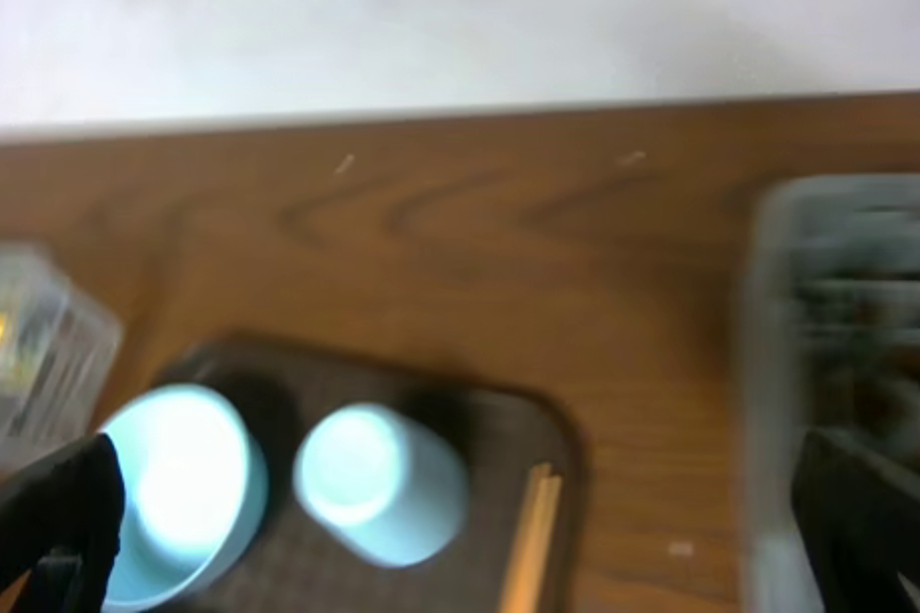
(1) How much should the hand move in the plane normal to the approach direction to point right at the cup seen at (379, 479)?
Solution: 4.0 centimeters left / 15.2 centimeters down
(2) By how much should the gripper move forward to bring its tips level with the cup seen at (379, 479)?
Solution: 15.8 centimeters
